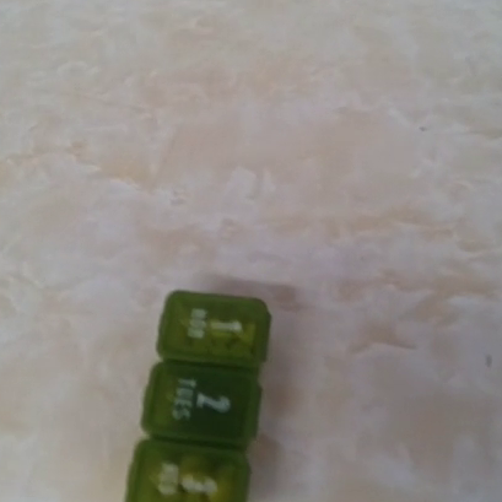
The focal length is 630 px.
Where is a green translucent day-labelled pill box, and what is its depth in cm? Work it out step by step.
Location: (181, 484)
Edges: (130, 478), (246, 494)
Size in pixels = sqrt((246 - 130)^2 + (494 - 478)^2) = 117 px
Real size ≈ 4.1 cm
Distance = focal length * real size / size in pixels = 630 * 4.1 / 117 = 22.1 cm
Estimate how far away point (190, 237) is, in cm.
28.2
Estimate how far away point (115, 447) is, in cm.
23.9
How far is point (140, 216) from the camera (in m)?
0.288
